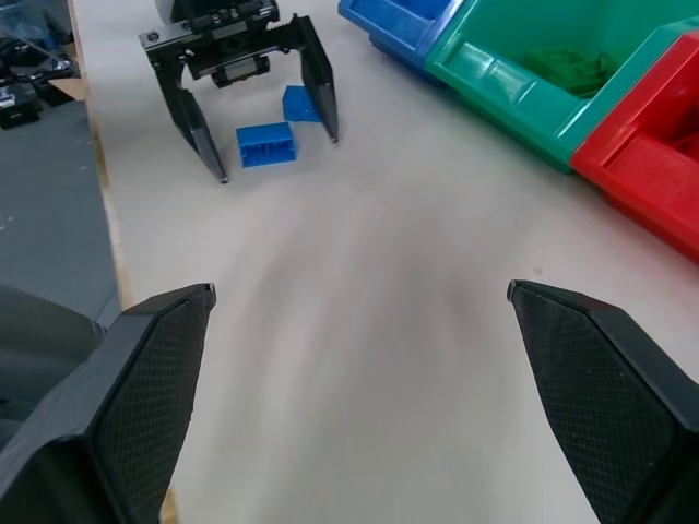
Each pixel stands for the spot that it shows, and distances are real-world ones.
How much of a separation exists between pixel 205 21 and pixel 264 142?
0.227 feet

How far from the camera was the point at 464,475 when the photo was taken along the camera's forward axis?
0.135 m

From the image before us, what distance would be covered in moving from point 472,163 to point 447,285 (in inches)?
3.63

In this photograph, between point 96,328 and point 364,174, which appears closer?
point 364,174

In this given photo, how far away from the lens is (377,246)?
8.04 inches

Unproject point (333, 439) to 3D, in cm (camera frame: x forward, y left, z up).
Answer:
(14.3, 0.3, -5.9)

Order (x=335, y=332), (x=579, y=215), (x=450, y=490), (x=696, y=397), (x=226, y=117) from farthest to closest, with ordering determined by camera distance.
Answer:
(x=226, y=117)
(x=579, y=215)
(x=335, y=332)
(x=450, y=490)
(x=696, y=397)

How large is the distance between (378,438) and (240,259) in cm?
10.1

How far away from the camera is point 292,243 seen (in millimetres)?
206

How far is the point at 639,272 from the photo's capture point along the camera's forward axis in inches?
7.43

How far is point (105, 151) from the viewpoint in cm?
25.2

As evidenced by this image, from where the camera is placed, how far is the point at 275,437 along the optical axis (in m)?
0.144

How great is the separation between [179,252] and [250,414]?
0.295 feet

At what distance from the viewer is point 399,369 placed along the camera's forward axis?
16.1cm

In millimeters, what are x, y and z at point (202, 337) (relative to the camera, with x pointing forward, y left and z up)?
(94, 31, -17)

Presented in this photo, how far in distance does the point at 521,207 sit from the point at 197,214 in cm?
16.6

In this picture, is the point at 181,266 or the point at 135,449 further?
the point at 181,266

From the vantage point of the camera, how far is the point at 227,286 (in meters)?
0.189

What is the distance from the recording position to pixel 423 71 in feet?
0.981

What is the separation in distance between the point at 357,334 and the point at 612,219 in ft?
0.469

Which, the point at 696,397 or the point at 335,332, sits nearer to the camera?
the point at 696,397

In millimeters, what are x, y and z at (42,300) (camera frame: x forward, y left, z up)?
(382, 270, -35)

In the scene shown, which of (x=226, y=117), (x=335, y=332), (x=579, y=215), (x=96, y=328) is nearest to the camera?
(x=335, y=332)
